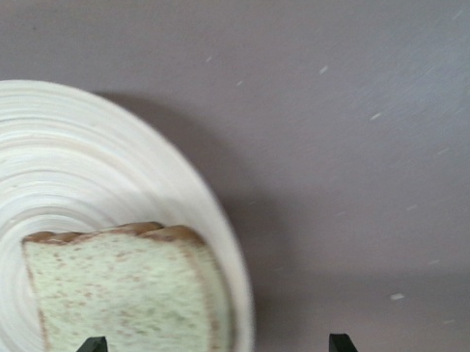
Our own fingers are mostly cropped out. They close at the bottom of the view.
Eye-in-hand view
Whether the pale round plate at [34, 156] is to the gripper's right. no
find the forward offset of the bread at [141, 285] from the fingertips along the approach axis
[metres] 0.06 m
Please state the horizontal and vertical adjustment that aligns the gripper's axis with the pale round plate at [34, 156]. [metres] left by 0.13 m, up by 0.08 m
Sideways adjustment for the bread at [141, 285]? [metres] left by 0.05 m
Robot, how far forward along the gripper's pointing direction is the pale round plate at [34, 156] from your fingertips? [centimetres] 9 cm
